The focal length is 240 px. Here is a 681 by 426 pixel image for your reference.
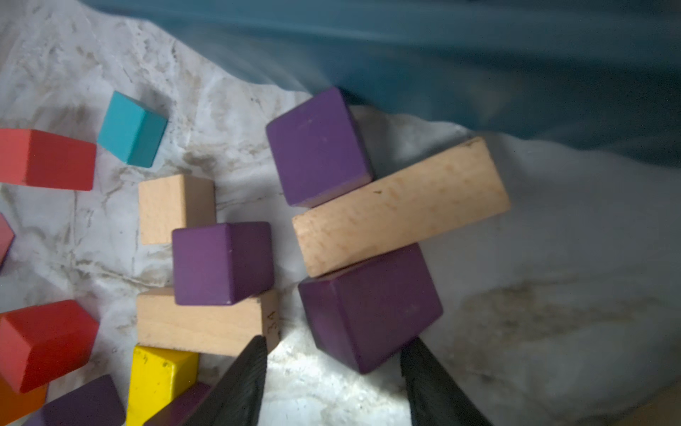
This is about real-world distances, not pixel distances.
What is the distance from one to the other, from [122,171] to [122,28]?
0.284 feet

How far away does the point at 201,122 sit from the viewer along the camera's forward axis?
0.132m

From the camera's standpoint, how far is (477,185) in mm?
77

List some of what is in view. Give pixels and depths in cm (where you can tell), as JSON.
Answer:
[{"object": "worktop", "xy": [553, 294], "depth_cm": 8.4}, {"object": "wood bar", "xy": [402, 206], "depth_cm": 8.2}, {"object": "purple brick", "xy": [369, 306], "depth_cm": 7.6}, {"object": "bin", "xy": [478, 54]}]

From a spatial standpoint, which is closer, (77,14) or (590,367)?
(590,367)

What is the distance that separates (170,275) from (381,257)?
12.4cm

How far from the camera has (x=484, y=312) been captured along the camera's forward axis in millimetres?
90

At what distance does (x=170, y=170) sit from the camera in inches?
5.44

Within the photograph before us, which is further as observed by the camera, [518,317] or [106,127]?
[106,127]

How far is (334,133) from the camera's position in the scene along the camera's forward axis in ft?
0.271

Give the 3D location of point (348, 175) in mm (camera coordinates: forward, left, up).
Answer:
(81, -4, 12)

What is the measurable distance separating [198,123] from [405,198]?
4.69 inches

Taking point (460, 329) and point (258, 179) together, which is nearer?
point (460, 329)

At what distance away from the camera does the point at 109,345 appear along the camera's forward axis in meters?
0.150

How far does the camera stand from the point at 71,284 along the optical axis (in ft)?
0.533

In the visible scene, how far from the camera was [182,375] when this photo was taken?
116 millimetres

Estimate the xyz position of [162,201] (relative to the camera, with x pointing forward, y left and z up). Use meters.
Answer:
(0.113, 0.081, 0.004)

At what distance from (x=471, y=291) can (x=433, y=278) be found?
0.014 metres
